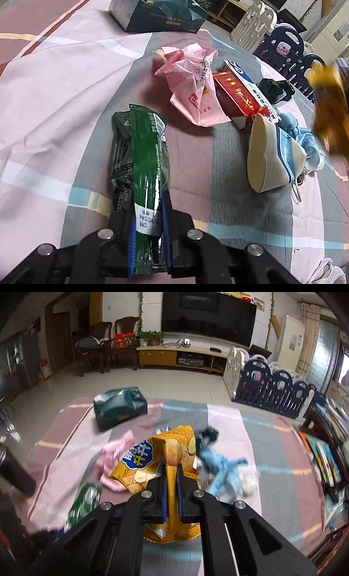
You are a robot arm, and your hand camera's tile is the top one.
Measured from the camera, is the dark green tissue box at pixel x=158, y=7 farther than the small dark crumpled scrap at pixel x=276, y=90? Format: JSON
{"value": false}
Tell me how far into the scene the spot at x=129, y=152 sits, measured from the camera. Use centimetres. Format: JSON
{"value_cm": 14.0}
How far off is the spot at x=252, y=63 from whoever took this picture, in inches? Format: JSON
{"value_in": 17.1}
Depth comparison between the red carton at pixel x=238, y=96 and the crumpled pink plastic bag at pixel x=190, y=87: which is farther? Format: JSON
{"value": "red carton"}
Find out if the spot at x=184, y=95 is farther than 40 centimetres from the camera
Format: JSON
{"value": false}
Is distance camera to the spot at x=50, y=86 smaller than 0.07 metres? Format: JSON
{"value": false}
